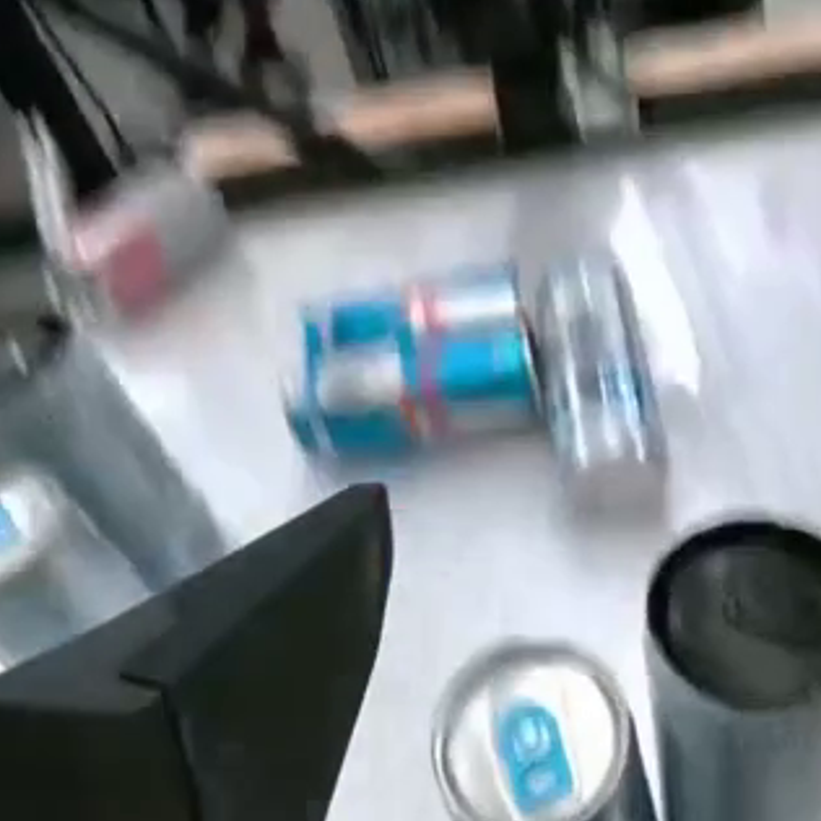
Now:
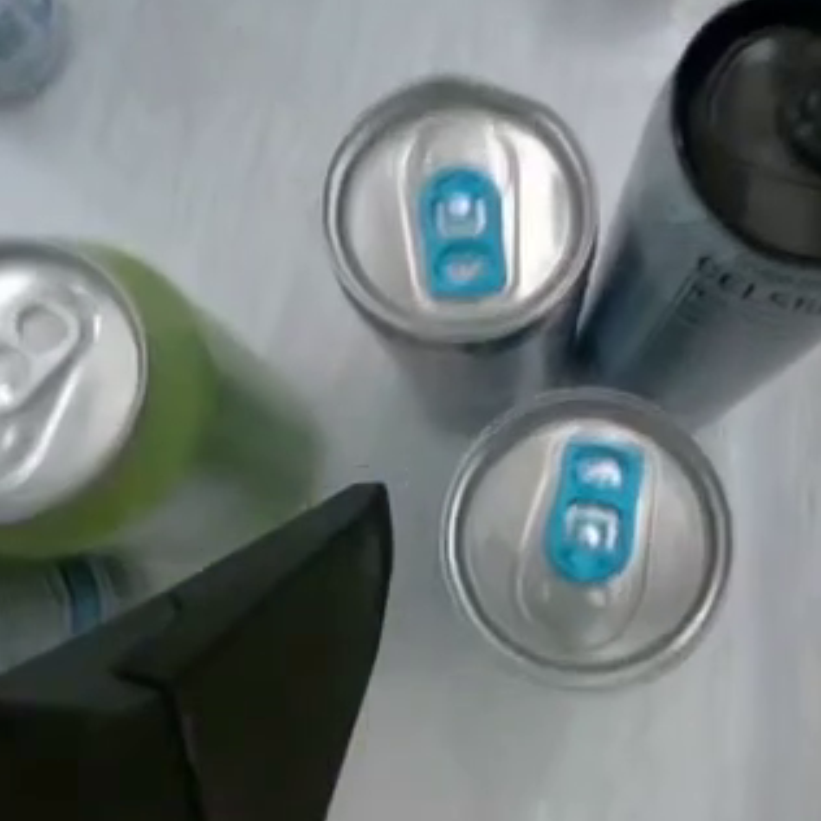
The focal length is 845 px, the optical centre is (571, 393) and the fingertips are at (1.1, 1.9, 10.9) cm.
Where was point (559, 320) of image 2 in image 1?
[625, 807]
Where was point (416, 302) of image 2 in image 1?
[512, 819]
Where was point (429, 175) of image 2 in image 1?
[504, 718]
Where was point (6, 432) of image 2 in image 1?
out of view
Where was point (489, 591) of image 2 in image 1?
out of view
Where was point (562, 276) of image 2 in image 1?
[614, 770]
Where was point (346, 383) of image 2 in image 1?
out of view
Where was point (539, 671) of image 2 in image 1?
out of view
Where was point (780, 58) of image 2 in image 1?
[716, 572]
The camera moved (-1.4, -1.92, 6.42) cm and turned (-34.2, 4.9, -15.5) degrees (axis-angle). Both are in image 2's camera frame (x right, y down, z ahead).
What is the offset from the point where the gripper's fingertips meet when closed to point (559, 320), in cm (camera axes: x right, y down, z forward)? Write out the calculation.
Same point in image 1: (625, 807)
Lens distortion: too large to triangulate
Depth by eye: about 17.4 cm
Right of the camera = (x - centre x) * depth / focal length = (559 - 571) * 17.4 / 845 = -0.2 cm
Down from the camera = (y - centre y) * depth / focal length = (320 - 393) * 17.4 / 845 = -1.5 cm
Offset = (right, down, depth) - fingertips = (-0.2, -1.5, 17.4) - (1.1, 1.9, 10.9) = (-1.3, -3.4, 6.5) cm
Between the fingers? no
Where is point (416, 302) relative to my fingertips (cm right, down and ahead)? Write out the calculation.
Same point in image 1: (512, 819)
Lens distortion: too large to triangulate
Depth by eye: about 16.0 cm
Right of the camera = (x - centre x) * depth / focal length = (416 - 571) * 16.0 / 845 = -2.9 cm
Down from the camera = (y - centre y) * depth / focal length = (302 - 393) * 16.0 / 845 = -1.7 cm
Offset = (right, down, depth) - fingertips = (-2.9, -1.7, 16.0) - (1.1, 1.9, 10.9) = (-4.0, -3.6, 5.1) cm
Between the fingers? no
